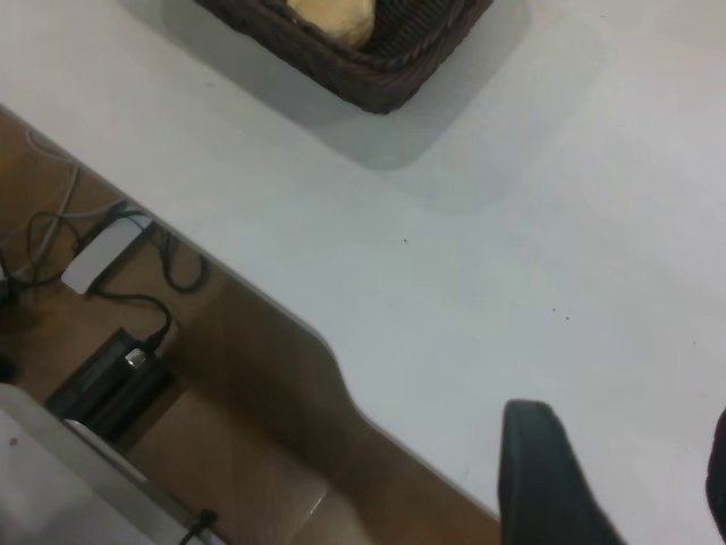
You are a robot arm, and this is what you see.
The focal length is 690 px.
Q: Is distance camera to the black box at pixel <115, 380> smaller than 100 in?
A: Yes
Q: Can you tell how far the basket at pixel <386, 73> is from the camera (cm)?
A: About 39.8 cm
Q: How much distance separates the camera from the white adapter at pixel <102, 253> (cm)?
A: About 145.4 cm
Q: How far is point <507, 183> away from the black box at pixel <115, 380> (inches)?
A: About 41.1 in
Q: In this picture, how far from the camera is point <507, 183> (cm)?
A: About 47.3 cm
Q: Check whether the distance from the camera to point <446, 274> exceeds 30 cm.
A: Yes
